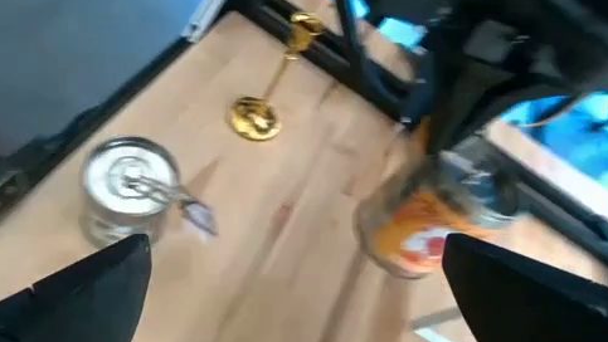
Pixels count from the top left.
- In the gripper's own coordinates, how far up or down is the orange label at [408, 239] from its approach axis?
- down by 8.5 centimetres
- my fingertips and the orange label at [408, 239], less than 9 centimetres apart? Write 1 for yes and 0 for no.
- 0
